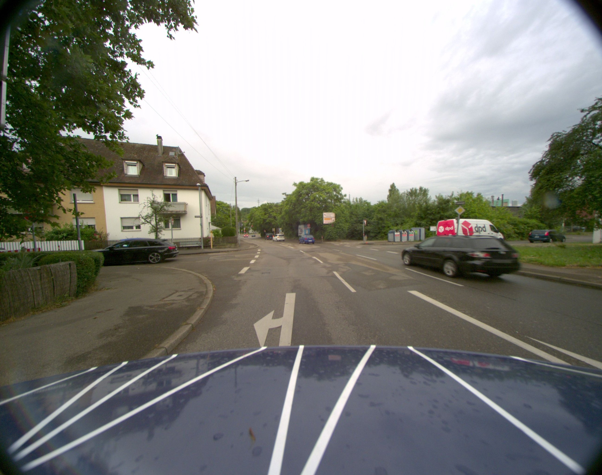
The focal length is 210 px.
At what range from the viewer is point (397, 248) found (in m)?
21.7

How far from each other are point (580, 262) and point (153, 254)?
19.7 metres

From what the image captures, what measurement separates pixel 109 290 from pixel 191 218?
736 inches

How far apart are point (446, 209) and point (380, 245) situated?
19.0 m

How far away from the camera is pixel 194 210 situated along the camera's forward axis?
77.2ft

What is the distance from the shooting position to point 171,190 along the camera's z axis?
2262 centimetres

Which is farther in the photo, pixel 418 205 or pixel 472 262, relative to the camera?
pixel 418 205

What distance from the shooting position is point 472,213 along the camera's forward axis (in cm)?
2937

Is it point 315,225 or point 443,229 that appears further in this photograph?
point 315,225

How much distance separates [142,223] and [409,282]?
82.6 ft

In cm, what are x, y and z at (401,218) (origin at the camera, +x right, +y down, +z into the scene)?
(1753, -381, 3734)

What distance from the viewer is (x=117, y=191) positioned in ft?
69.1

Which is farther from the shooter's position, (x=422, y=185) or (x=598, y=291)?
(x=422, y=185)

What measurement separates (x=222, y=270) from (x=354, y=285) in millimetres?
6448

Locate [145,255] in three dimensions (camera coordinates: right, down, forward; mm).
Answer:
(-8980, 860, 12080)

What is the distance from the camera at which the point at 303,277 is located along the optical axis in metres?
8.31

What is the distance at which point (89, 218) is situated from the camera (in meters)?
20.5

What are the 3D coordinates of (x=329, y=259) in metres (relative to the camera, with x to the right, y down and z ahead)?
(1.74, 1.25, 13.65)

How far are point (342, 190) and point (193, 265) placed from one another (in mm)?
30393

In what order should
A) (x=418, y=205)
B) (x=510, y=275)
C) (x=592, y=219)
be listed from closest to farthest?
1. (x=510, y=275)
2. (x=592, y=219)
3. (x=418, y=205)

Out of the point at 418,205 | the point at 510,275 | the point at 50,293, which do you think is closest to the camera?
the point at 50,293

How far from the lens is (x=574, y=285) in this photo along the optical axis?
6.15 meters

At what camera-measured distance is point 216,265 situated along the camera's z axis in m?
11.9
